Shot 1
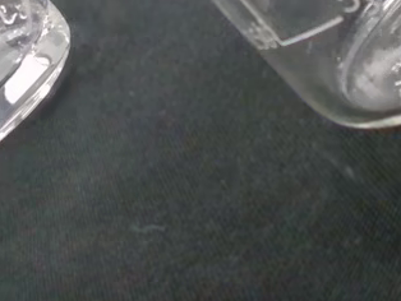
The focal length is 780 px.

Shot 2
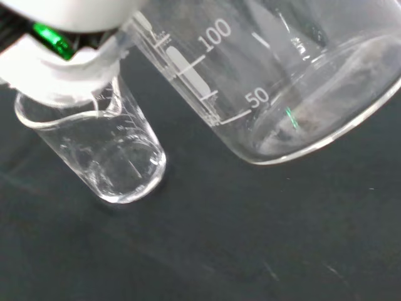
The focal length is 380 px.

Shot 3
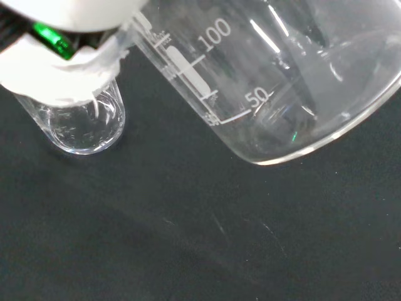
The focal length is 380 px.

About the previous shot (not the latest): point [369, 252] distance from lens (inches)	9.0
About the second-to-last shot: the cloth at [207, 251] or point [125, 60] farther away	point [125, 60]
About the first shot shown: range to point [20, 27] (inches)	8.3
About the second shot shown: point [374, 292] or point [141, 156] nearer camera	point [374, 292]
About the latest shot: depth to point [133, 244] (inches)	11.0
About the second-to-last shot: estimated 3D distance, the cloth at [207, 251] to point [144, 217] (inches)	2.2
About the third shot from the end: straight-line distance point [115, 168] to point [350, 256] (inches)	2.7
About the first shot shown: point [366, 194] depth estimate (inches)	4.7
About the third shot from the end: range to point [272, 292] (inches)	4.7
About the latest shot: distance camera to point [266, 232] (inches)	11.3
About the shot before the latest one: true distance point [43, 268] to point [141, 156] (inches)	4.2
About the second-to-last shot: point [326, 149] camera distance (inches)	10.9
